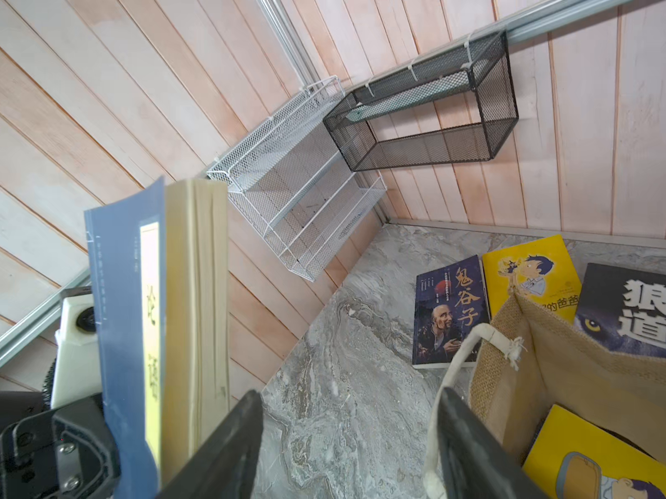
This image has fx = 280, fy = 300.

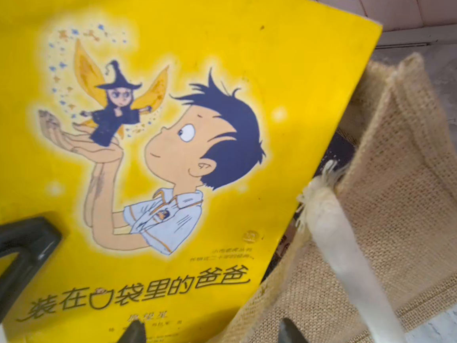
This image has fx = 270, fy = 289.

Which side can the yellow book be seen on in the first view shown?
right
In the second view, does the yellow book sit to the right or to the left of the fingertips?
left
